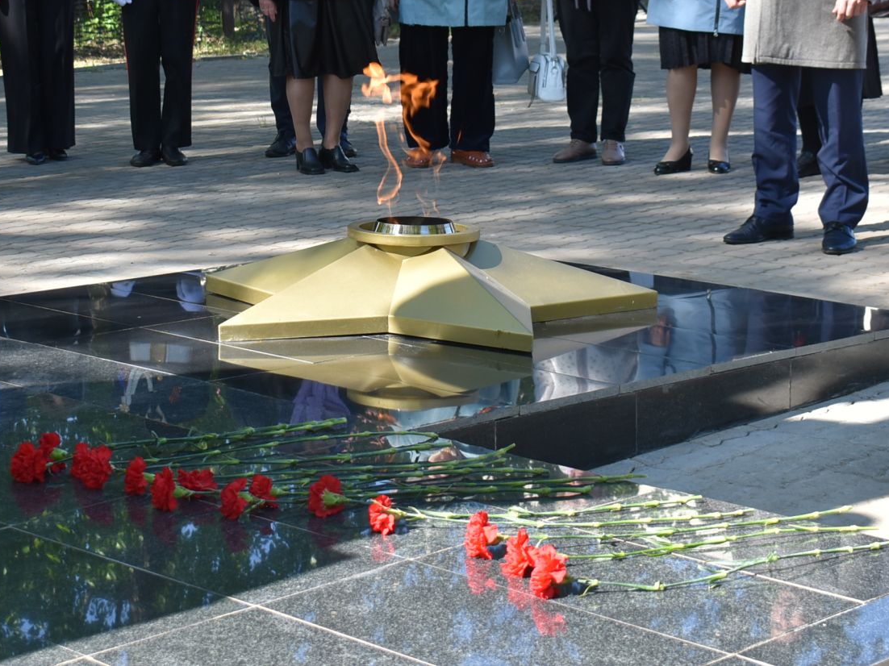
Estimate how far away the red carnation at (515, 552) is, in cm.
352.0
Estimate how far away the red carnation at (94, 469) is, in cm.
414.8
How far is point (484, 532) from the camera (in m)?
3.666
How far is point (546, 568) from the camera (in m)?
3.422
